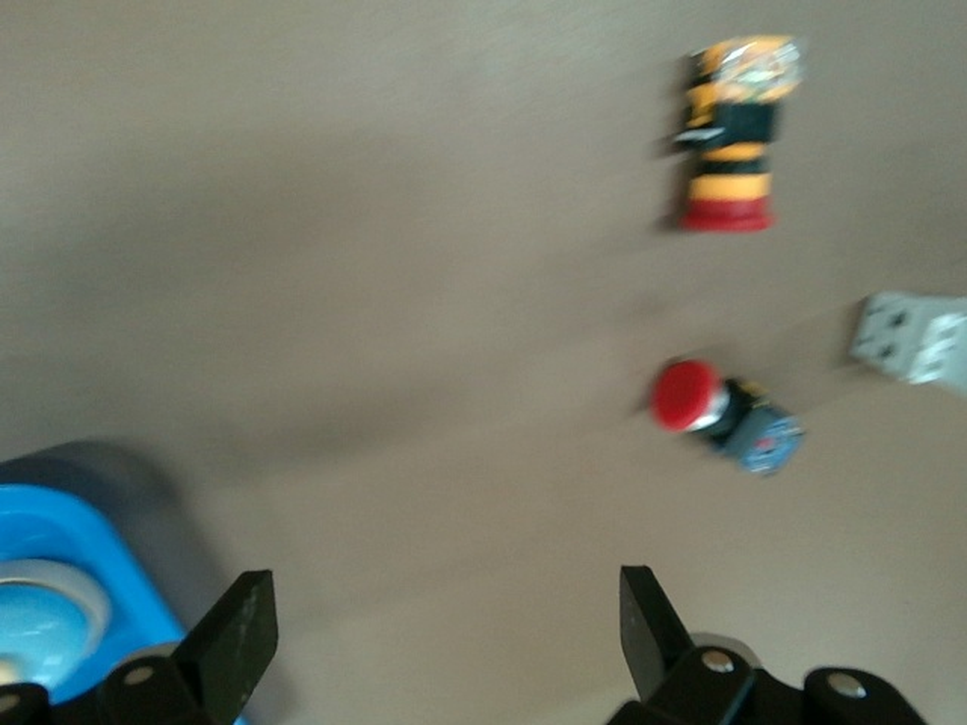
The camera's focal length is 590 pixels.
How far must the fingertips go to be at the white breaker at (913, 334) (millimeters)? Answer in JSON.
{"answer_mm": 273}

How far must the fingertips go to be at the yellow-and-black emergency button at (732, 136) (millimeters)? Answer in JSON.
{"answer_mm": 207}

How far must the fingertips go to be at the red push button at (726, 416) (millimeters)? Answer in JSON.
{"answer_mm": 191}

